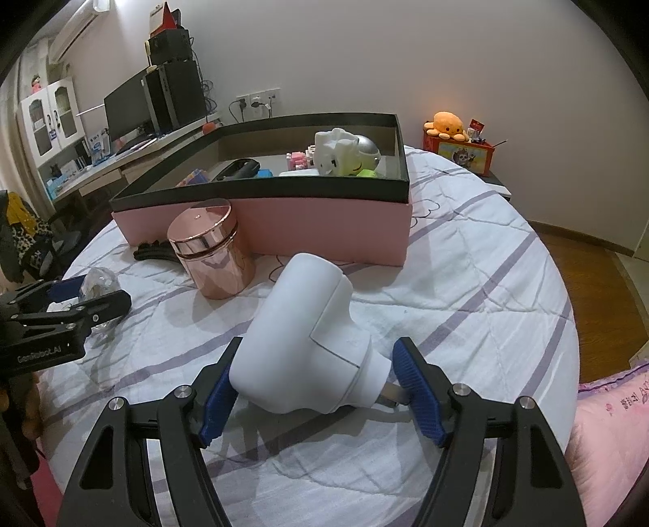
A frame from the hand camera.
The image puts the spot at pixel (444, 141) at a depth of 0.878 metres.
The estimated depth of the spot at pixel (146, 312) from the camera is 0.147 metres.
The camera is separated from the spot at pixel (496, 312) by 0.119 metres.
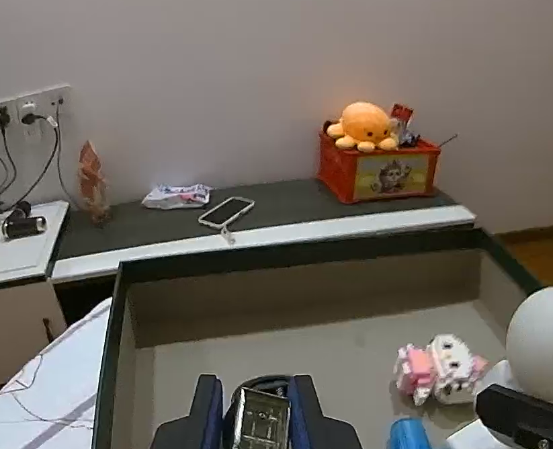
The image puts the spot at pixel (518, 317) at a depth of 0.127 metres.
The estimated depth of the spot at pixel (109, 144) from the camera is 1.120 metres.
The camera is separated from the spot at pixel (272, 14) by 1.086 metres.
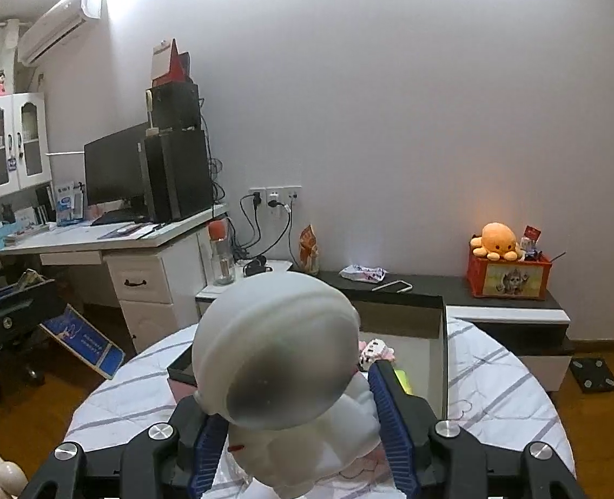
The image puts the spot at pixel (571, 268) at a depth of 1.199 metres.
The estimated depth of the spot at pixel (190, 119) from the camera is 1.298 metres.
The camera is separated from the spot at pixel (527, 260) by 1.080 metres.
